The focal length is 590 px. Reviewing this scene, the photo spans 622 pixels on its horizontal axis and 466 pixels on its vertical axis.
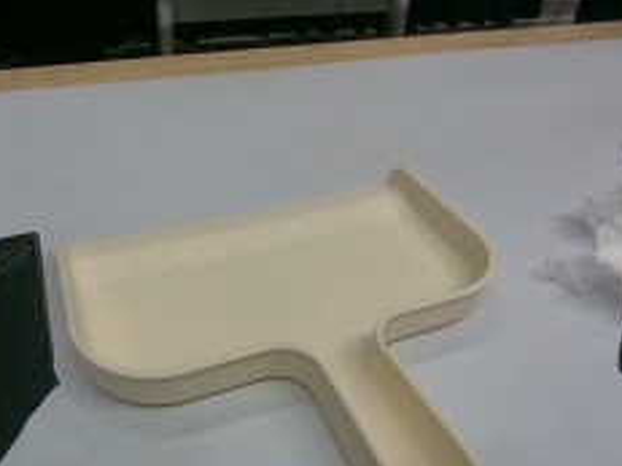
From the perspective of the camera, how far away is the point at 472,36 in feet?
2.015

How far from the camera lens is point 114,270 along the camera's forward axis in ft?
0.824

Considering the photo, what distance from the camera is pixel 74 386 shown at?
202 millimetres

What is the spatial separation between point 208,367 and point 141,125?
0.709 ft

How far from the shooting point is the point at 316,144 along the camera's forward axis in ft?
1.177

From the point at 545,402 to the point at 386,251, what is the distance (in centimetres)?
9.5

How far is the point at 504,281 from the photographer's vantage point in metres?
0.265

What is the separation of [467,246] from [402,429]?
0.336 ft

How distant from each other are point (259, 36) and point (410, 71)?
1.849m

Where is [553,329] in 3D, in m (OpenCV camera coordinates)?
(0.098, 0.040, 0.242)

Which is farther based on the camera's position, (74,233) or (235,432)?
(74,233)

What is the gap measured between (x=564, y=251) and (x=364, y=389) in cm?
13.6

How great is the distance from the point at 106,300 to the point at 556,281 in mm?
197

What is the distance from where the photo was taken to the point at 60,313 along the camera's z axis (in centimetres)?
23.0

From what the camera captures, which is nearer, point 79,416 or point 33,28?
point 79,416

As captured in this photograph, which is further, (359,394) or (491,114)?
(491,114)

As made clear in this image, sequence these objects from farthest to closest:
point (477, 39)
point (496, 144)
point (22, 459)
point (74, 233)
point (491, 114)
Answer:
point (477, 39) → point (491, 114) → point (496, 144) → point (74, 233) → point (22, 459)

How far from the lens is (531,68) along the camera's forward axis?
0.489m

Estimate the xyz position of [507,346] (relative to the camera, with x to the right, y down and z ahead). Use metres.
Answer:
(0.077, 0.044, 0.233)

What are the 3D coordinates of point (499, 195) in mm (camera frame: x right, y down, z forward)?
(102, -20, 325)

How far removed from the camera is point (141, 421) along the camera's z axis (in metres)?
0.193

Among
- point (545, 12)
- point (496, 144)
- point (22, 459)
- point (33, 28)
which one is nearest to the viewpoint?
point (22, 459)

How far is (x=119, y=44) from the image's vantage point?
1.985m
